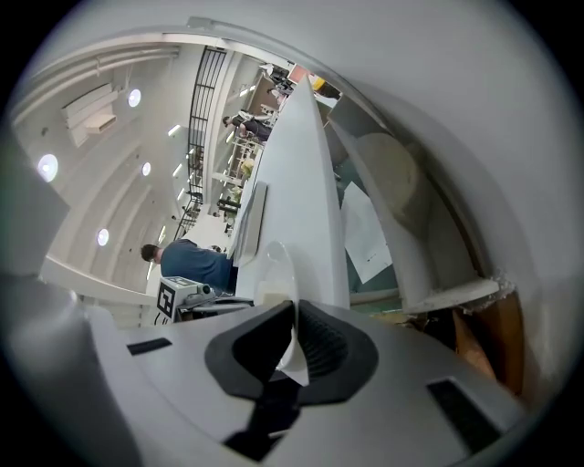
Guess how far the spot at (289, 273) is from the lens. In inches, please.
5.4 in
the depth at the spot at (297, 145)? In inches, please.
9.4 in
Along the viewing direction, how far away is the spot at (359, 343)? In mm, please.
51 mm
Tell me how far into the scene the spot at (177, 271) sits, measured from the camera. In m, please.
1.074 m
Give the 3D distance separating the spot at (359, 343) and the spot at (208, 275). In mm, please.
1511 mm
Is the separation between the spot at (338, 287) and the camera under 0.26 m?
yes
